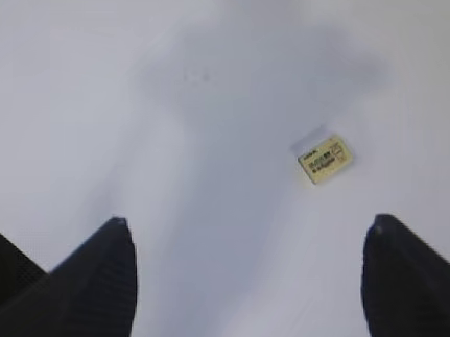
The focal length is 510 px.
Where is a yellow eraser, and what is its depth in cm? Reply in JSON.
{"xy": [330, 155], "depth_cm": 35.2}
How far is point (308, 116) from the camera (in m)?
0.367
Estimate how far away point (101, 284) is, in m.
0.094
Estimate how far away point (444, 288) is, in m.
0.085
